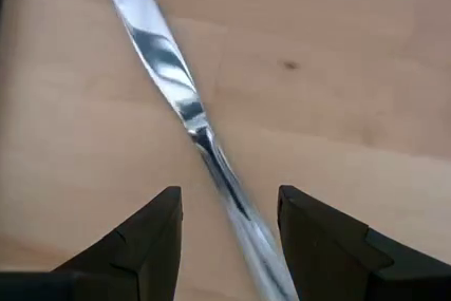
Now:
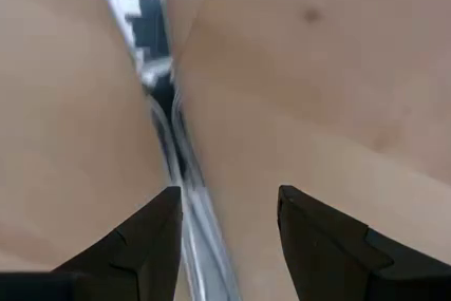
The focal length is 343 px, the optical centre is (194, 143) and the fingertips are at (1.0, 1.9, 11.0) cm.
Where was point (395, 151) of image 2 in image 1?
[381, 142]
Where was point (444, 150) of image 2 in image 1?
[418, 132]
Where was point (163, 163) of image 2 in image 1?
[214, 188]
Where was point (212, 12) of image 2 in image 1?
[225, 79]
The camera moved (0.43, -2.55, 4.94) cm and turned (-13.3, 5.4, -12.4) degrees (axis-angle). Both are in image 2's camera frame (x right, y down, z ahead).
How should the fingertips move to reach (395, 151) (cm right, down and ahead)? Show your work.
Match in image 1: (381, 142)
Lens distortion: small
With the camera's turn undone = (381, 142) rotated by (13.3, -5.4, 12.4) degrees = (348, 100)
Disparity in y = 100 - 151 = -51 px
Pixels from centre = 100 - 143 = -43 px
Depth = (focal length * move down - pixels from centre * move ahead) / disparity = (343 * (-2.55) - (-43) * 4.94) / (-51) = (-874.65 - (-212.42)) / (-51) = -662.23 / (-51) = 13.0 cm
Right of the camera = (x - centre x) * depth / focal length = (395 - 194) * 13.0 / 343 = 7.6 cm
Down from the camera = (y - centre y) * depth / focal length = (151 - 143) * 13.0 / 343 = 0.3 cm
Offset = (right, down, depth) - fingertips = (7.6, 0.3, 13.0) - (1.0, 1.9, 11.0) = (6.6, -1.6, 2.0) cm
Between the fingers? no
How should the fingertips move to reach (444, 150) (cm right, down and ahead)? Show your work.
Match in image 1: (418, 132)
Lens distortion: small
With the camera's turn undone = (418, 132) rotated by (13.3, -5.4, 12.4) degrees = (384, 98)
Disparity in x = 384 - 444 = -60 px
Pixels from centre = 384 - 194 = 190 px
Depth = (focal length * move right - pixels from centre * move ahead) / disparity = (343 * 0.43 - 190 * 4.94) / (-60) = (147.49 - 938.6) / (-60) = -791.11 / (-60) = 13.2 cm
Right of the camera = (x - centre x) * depth / focal length = (444 - 194) * 13.2 / 343 = 9.6 cm
Down from the camera = (y - centre y) * depth / focal length = (150 - 143) * 13.2 / 343 = 0.3 cm
Offset = (right, down, depth) - fingertips = (9.6, 0.3, 13.2) - (1.0, 1.9, 11.0) = (8.6, -1.6, 2.2) cm
Between the fingers? no
